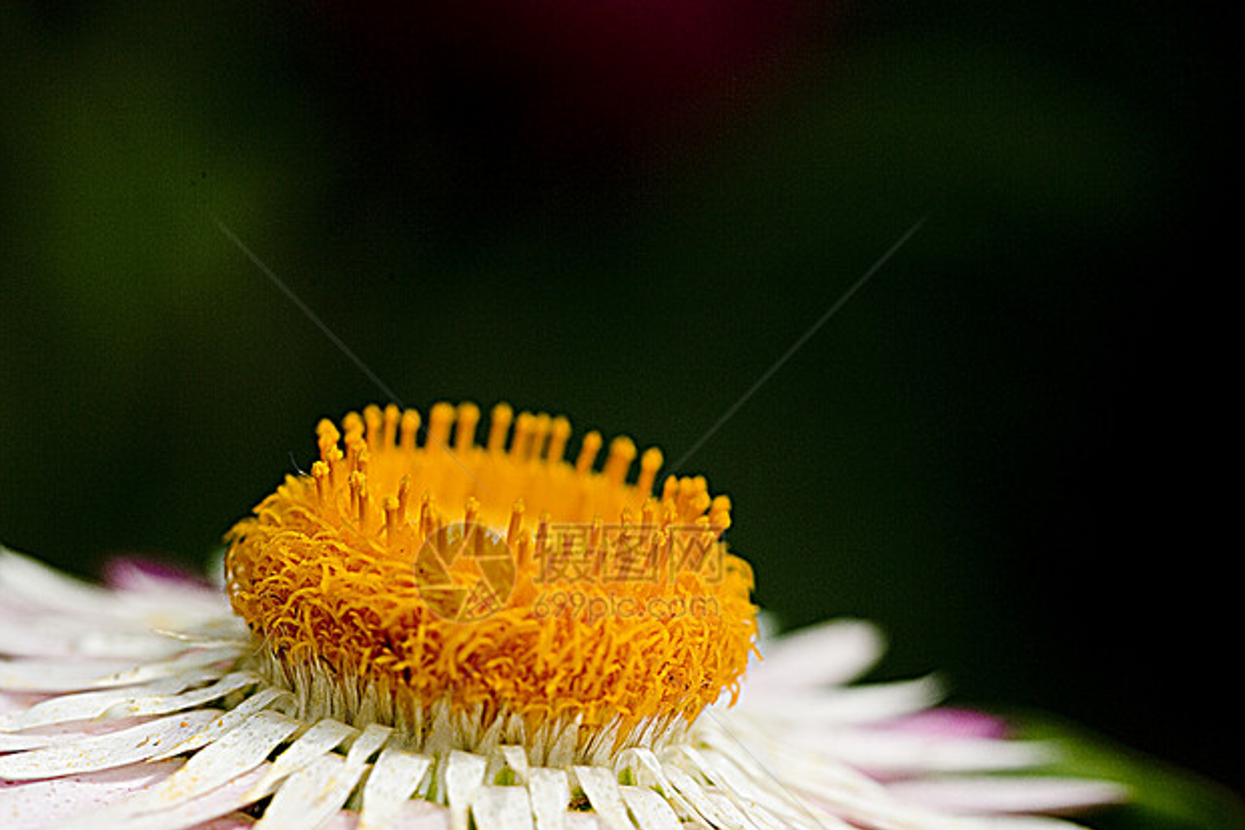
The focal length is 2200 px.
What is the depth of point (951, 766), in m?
0.10
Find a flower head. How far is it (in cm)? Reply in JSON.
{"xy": [456, 766], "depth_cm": 7.6}
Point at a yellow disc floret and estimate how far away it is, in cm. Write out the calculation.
Pixel: (496, 580)
Endpoints: (231, 536), (752, 616)
Size in the image = √((752 - 231)² + (616 - 536)²) = 527 px
Real size ≈ 1.9 cm
Depth = focal length × real size / size in the image = 2200 × 1.9 / 527 = 7.9 cm
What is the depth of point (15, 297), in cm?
11.2
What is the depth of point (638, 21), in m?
0.12
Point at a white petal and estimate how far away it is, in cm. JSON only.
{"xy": [49, 672], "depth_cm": 8.6}
